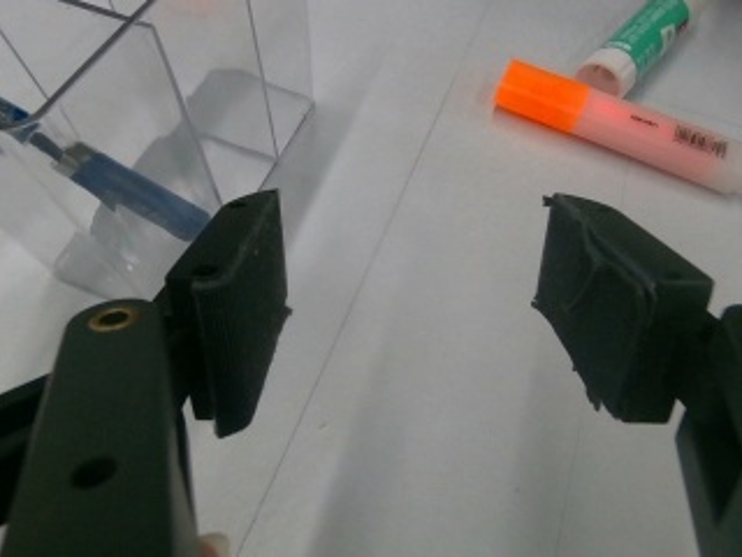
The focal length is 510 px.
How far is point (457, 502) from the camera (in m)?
0.162
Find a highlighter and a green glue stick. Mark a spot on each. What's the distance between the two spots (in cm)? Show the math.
Highlighter: at (713, 158), depth ≈ 21.8 cm
Green glue stick: at (620, 63), depth ≈ 22.8 cm
Offset across the image ≈ 5.8 cm
Depth offset = 22.8 - 21.8 = 1.0 cm
Total distance = √(offset across the image² + depth offset²) = √(5.8² + 1.0²) = 5.9 cm
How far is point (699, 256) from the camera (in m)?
0.211
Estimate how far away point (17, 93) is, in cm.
15.3
